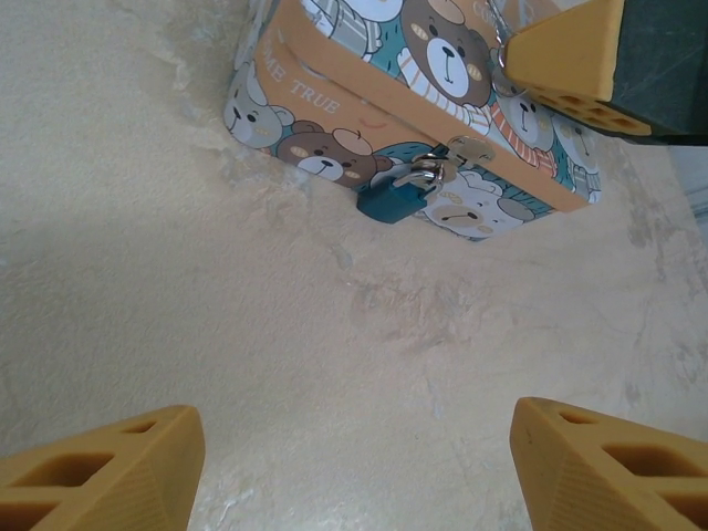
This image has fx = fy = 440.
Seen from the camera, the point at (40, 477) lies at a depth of 68 mm.
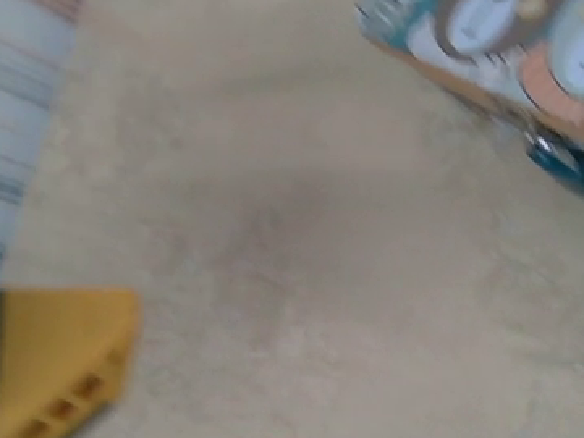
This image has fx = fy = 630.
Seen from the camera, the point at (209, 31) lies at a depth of 491 mm.
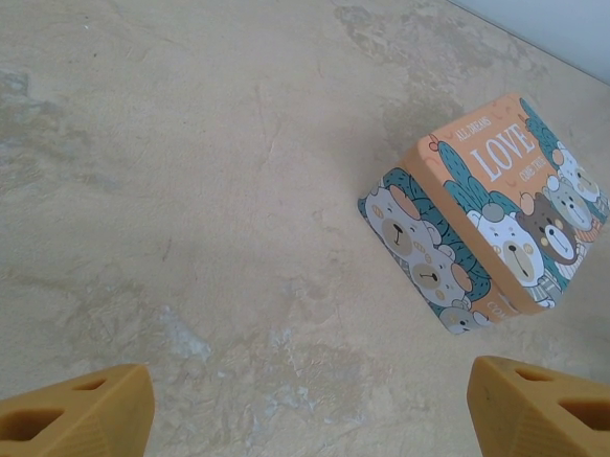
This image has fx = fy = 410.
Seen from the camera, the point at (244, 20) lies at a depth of 349 mm.
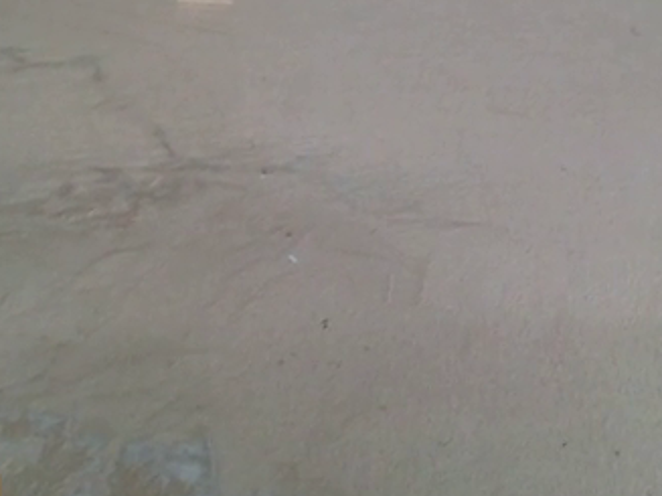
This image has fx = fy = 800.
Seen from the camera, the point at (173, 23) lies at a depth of 313 mm.
